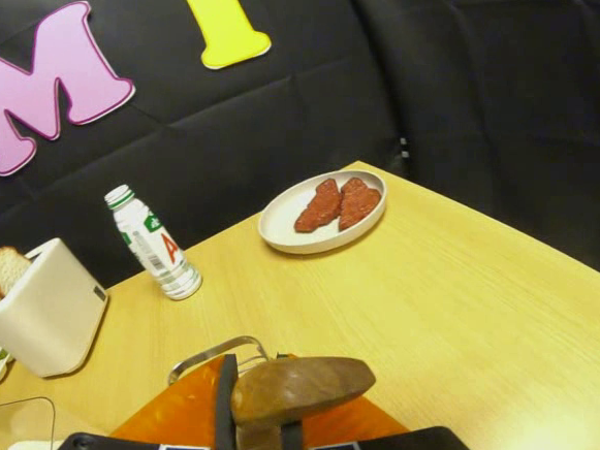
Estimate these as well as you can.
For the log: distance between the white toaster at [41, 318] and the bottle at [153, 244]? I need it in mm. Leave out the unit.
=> 207
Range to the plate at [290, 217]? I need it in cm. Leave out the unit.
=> 53.2
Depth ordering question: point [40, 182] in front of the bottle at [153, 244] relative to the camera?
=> No
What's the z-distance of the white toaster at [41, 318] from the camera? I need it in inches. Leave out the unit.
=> 13.1
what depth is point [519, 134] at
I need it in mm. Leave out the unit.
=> 572
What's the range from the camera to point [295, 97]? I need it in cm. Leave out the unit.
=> 71.1
